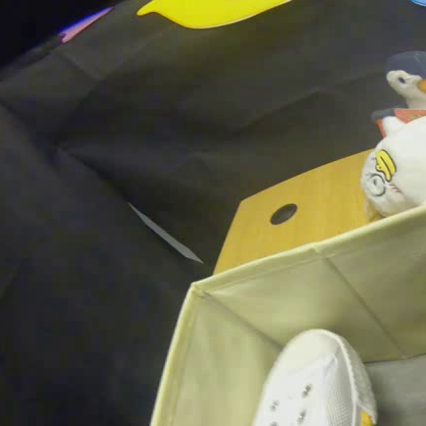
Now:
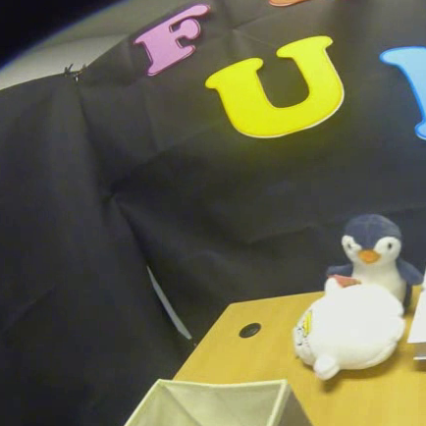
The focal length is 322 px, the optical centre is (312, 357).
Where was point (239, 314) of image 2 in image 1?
[259, 204]
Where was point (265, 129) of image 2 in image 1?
[225, 17]
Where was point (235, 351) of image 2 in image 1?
[274, 239]
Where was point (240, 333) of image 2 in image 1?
[272, 220]
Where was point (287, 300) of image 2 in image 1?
[316, 173]
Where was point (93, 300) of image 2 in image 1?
[75, 256]
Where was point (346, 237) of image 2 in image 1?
[394, 72]
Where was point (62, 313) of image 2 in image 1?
[42, 284]
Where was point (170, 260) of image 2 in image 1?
[150, 182]
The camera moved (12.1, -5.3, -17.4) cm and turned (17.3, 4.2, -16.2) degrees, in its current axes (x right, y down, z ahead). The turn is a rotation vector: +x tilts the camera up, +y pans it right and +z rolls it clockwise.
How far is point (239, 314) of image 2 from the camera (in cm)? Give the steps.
In image 1: (259, 204)
Lens distortion: too large to triangulate
Depth ≈ 85.4 cm
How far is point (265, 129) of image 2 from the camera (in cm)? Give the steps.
In image 1: (225, 17)
Lens distortion: too large to triangulate
Depth ≈ 56.1 cm
